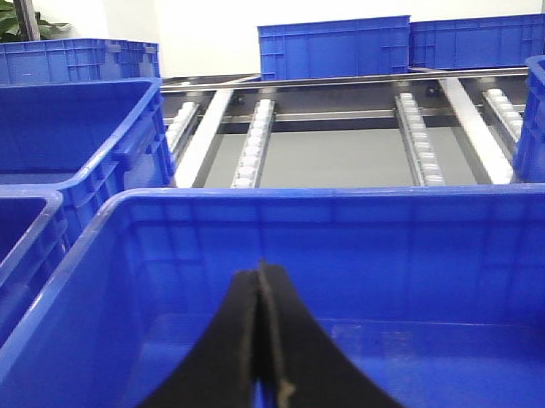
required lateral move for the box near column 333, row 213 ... Right.
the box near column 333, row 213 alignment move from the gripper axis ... 2.8 inches right; 4.9 inches down.
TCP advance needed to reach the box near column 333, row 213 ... 12.3 inches.
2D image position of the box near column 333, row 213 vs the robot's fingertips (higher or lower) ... Higher.
